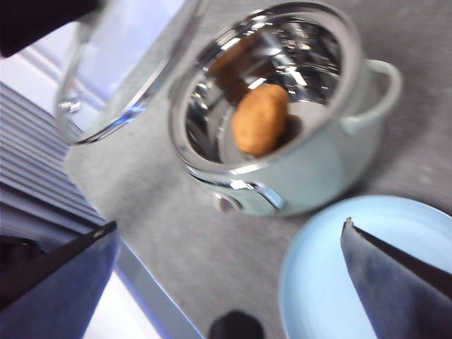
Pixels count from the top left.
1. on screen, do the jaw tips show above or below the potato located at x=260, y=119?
In the photo, the jaw tips are below the potato located at x=260, y=119.
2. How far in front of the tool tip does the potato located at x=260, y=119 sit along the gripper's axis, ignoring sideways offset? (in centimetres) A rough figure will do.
26 cm from the fingertips.
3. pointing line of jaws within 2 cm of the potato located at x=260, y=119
No.
